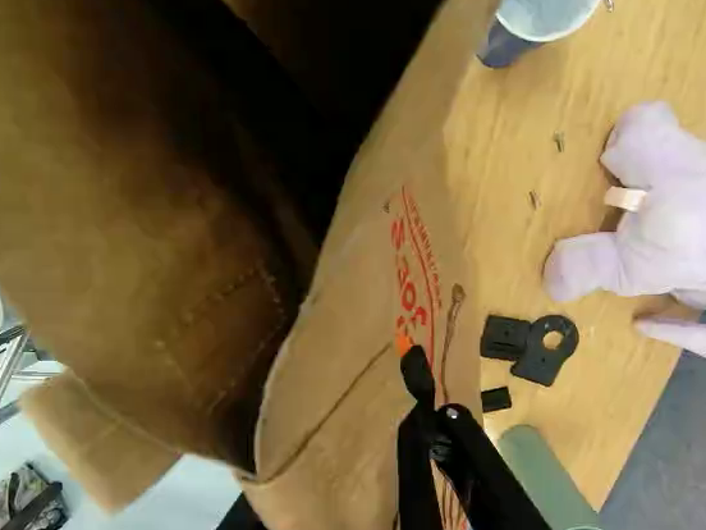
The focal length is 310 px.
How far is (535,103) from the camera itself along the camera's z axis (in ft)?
1.14

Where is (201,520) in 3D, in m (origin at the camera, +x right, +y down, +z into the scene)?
(-0.811, 1.364, 1.599)

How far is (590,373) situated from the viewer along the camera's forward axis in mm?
412

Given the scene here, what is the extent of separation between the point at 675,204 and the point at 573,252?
98mm

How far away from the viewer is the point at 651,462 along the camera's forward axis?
426 mm

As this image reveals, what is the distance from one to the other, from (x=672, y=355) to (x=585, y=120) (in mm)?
362

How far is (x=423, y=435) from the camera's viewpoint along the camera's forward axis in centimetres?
11.1

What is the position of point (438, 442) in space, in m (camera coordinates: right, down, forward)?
(0.034, 0.071, 0.115)

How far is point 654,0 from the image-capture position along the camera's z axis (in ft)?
1.02

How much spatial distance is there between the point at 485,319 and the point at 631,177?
0.23 metres

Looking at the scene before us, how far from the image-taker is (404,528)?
3.18 inches

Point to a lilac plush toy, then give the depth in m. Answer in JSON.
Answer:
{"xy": [696, 232], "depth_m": 0.247}

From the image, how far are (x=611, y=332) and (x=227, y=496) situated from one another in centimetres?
186.1

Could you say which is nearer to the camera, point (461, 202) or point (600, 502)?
point (461, 202)

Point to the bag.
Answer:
[344, 339]

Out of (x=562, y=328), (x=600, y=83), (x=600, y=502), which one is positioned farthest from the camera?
(x=600, y=502)

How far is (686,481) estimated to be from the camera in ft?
1.21

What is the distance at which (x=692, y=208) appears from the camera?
249mm

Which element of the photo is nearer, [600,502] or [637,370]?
[637,370]

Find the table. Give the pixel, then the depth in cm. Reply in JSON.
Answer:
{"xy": [523, 135], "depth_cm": 35.6}
